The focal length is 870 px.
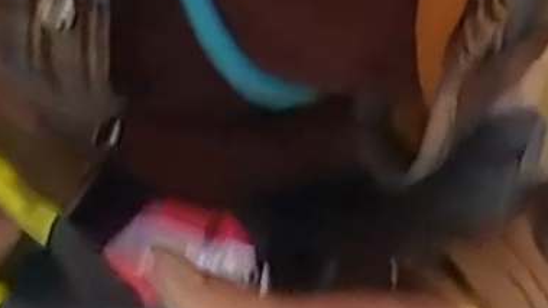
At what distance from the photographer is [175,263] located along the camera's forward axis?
25.3cm

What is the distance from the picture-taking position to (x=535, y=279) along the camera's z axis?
29.3 cm

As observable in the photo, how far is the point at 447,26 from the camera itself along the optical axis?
24.3cm

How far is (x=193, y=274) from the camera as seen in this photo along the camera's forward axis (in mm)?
253

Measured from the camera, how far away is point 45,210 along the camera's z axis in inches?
10.88

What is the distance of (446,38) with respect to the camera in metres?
0.245

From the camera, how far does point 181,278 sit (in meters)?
0.252
